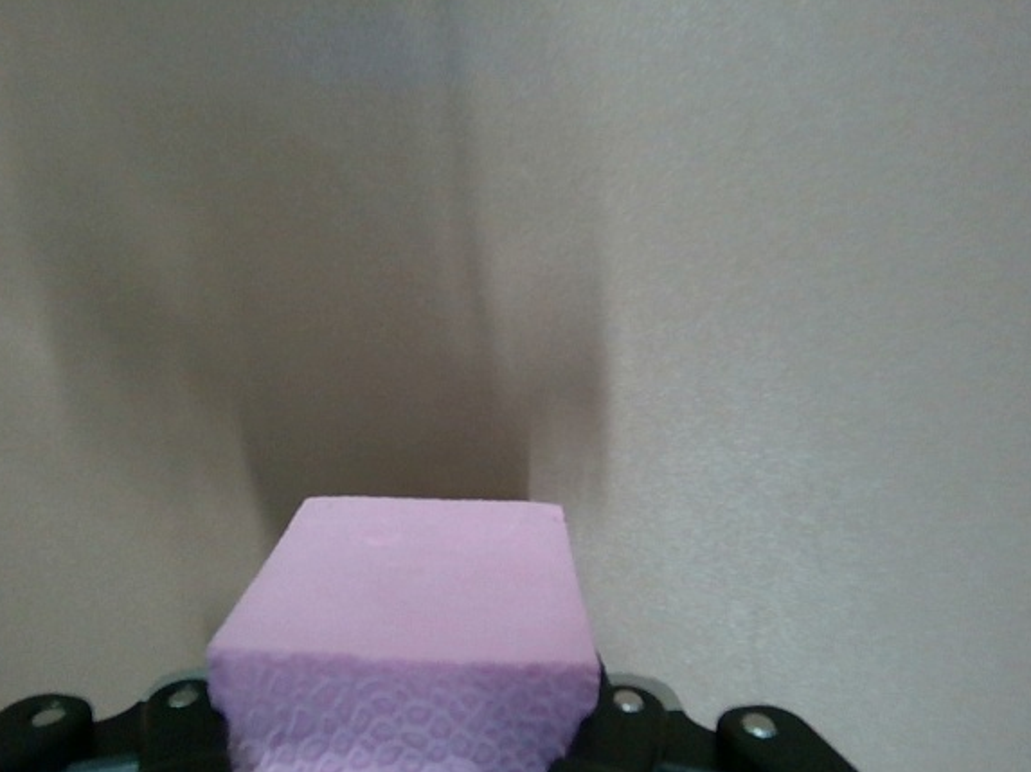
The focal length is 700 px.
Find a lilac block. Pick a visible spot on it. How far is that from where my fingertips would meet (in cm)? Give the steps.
Where the fingertips would meet: at (426, 658), depth ≈ 16.4 cm
Lilac block: at (405, 670), depth ≈ 10.3 cm
Ahead = object depth - fingertip depth = 10.3 - 16.4 = -6.1 cm
Right of the fingertips ≈ 0.1 cm
Down from the fingertips ≈ -2.1 cm
Total distance = √(ahead² + right² + down²) = √((-6.1)² + 0.1² + (-2.1)²) = 6.5 cm
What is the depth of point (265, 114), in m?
0.174
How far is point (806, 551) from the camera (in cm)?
18.2
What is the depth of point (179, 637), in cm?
20.6
